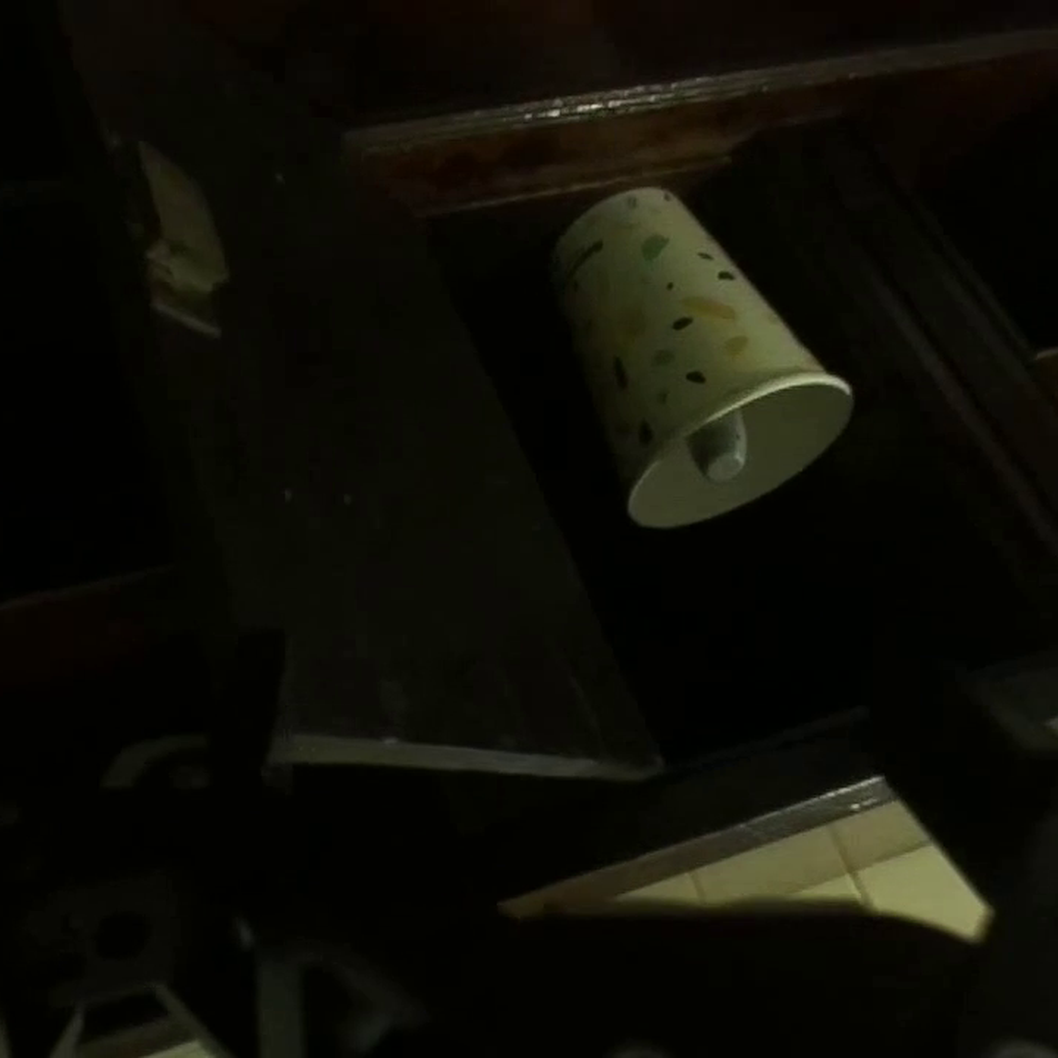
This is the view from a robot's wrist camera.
[request] How wide does the spotted cup measure? Measure in meters.
[reply] The spotted cup: about 0.072 meters.
[request] How long is the spotted cup physically? Measure in meters.
[reply] I'd guess 0.129 meters.
[request] Range to the pale stick? Measure in meters.
[reply] It's 0.359 meters away.
